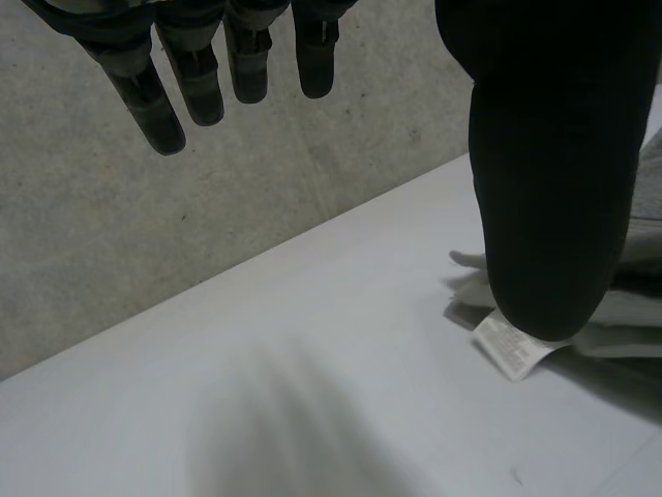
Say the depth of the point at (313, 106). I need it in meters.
0.642
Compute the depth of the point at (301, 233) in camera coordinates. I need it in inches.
26.3
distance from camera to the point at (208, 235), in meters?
0.611
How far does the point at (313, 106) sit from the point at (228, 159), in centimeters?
16.2
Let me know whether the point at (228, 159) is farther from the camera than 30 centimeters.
yes
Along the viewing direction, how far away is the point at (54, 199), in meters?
0.523
